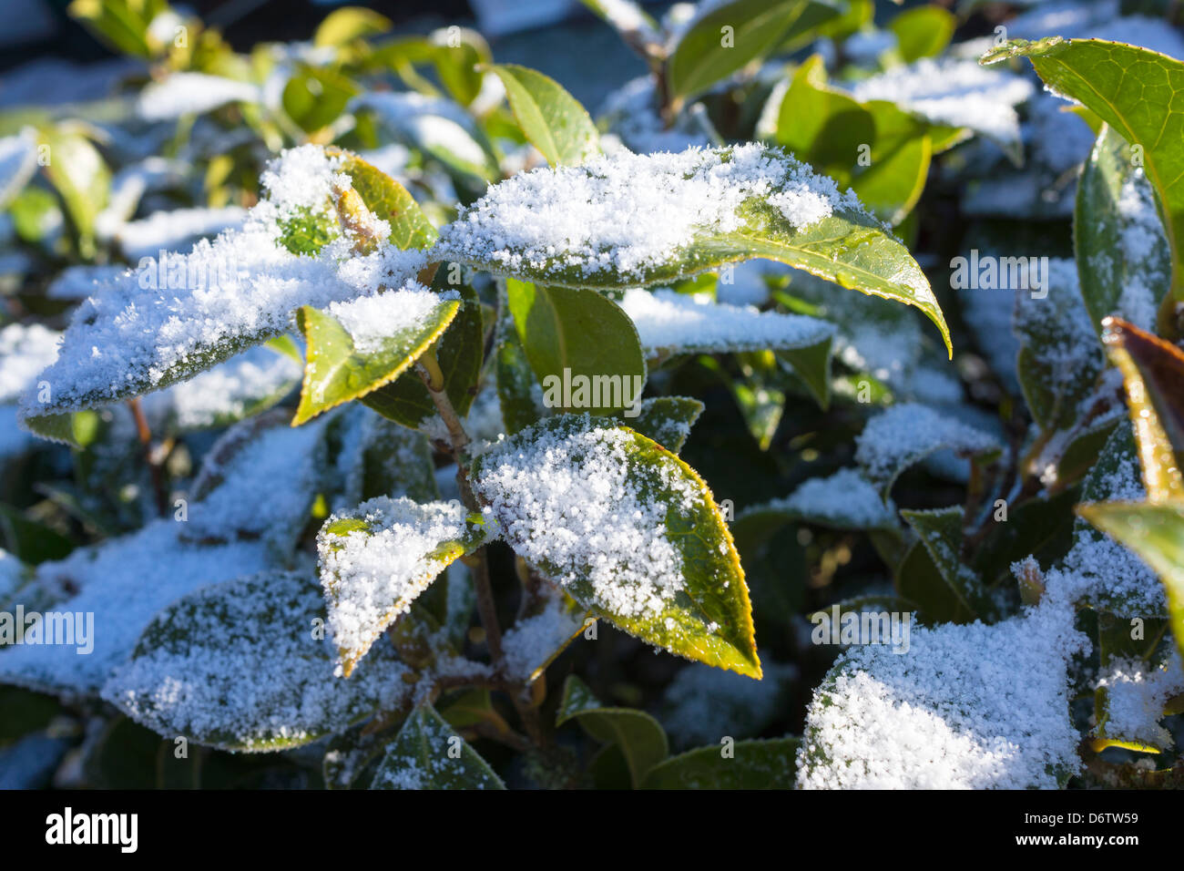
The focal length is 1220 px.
From where the picture was taken, the green leaf @ (701, 245) is about 18.4 centimetres away.
Between the spot at pixel (432, 660) and the spot at pixel (352, 372), the greater distance from the camera belongs to the spot at pixel (432, 660).
Measured from the camera, the spot at pixel (180, 699) is 23.6 centimetres away.
From where the picture was taken, the spot at pixel (1178, 166) is about 22.6 centimetres away.
